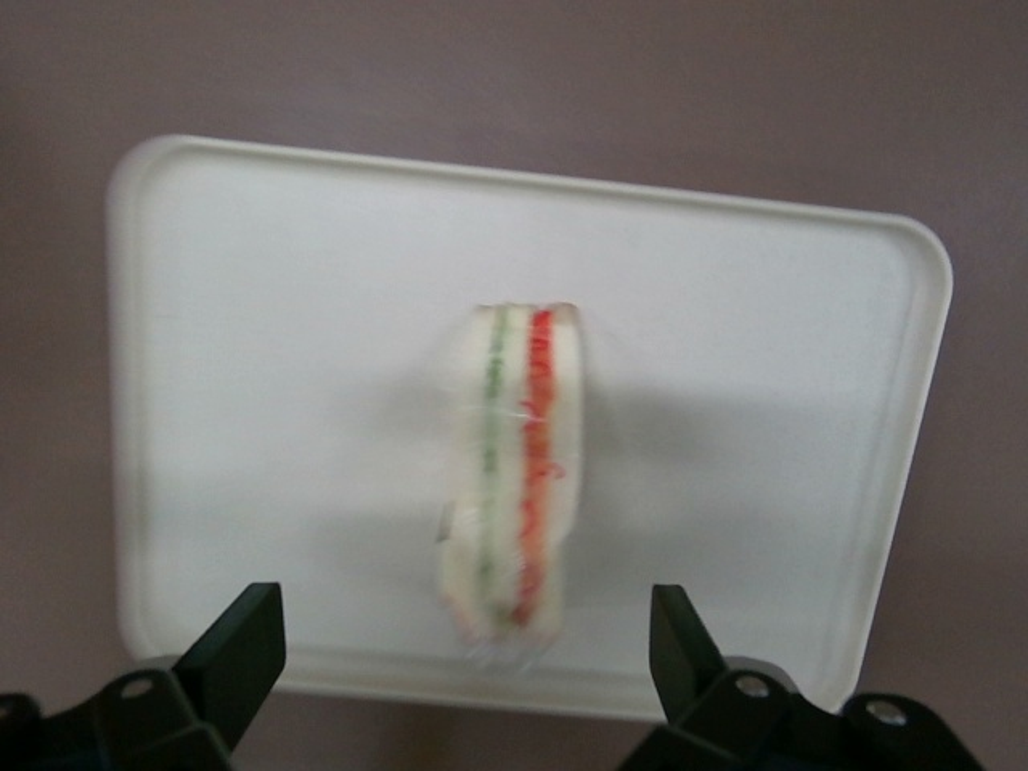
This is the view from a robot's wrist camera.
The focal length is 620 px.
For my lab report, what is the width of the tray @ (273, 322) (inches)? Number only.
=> 10.8
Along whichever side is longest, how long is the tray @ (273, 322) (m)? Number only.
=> 0.395
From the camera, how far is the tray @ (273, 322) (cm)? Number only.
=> 29.5
